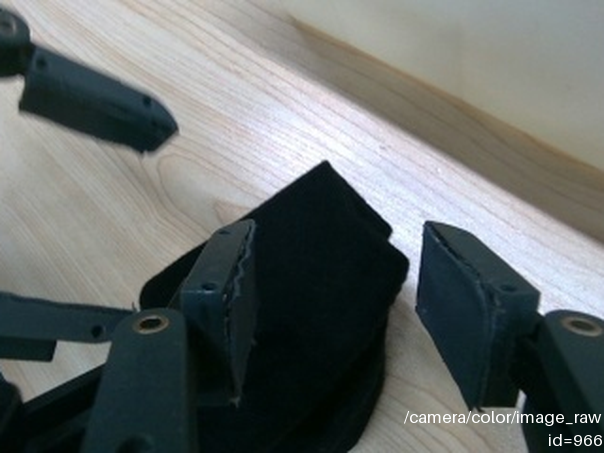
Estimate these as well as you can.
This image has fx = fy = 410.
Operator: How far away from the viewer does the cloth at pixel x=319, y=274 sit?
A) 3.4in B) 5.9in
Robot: B
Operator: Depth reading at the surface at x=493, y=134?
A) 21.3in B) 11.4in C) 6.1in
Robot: C
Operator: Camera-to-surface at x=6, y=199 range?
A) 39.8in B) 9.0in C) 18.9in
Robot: B
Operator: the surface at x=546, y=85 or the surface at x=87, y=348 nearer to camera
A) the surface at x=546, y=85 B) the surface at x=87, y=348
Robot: A
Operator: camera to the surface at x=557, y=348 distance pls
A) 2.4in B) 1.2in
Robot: A
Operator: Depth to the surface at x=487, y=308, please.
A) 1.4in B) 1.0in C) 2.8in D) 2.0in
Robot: C
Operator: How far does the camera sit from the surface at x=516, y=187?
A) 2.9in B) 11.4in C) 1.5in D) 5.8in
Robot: D
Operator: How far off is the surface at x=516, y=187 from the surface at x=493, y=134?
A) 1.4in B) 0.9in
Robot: B
